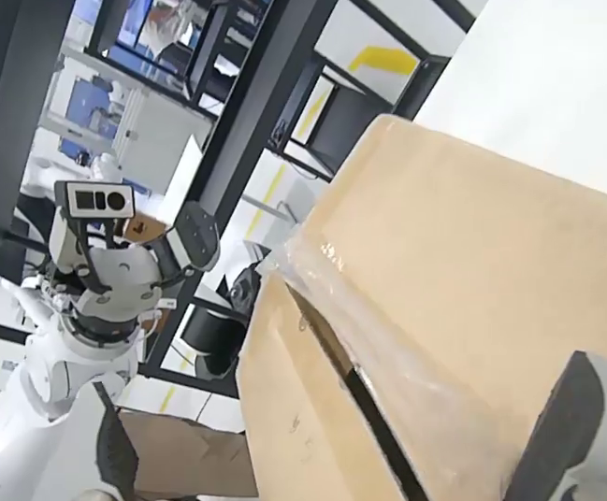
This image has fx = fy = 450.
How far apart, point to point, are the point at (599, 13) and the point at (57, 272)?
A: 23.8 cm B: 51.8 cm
B

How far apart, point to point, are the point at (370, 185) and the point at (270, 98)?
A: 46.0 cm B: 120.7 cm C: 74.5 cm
A

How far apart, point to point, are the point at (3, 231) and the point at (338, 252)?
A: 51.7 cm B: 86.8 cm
B

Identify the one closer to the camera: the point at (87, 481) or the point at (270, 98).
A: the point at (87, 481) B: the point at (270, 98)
A

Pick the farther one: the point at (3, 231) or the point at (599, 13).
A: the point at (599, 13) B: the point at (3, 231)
B

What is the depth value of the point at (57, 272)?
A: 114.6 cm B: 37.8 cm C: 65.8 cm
B

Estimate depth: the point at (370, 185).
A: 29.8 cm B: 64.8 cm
A

